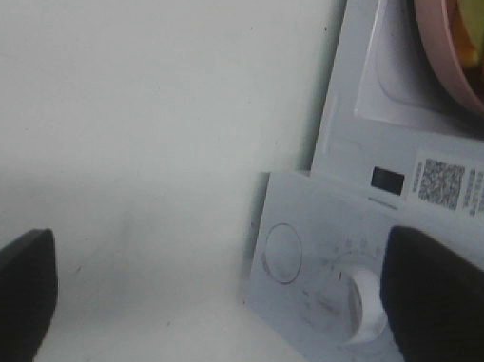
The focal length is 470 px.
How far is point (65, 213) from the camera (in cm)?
27.5
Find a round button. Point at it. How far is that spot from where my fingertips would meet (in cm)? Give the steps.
Where the fingertips would meet: pixel (221, 262), depth ~ 12.0 cm
Round button: pixel (282, 255), depth ~ 30.1 cm
Ahead = object depth - fingertip depth = 30.1 - 12.0 = 18.1 cm
Right of the fingertips ~ 3.9 cm
Down from the fingertips ~ 4.2 cm
Total distance = sqrt(ahead**2 + right**2 + down**2) = sqrt(18.1**2 + 3.9**2 + 4.2**2) = 19.0 cm
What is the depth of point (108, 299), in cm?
29.7
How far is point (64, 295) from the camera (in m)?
0.283
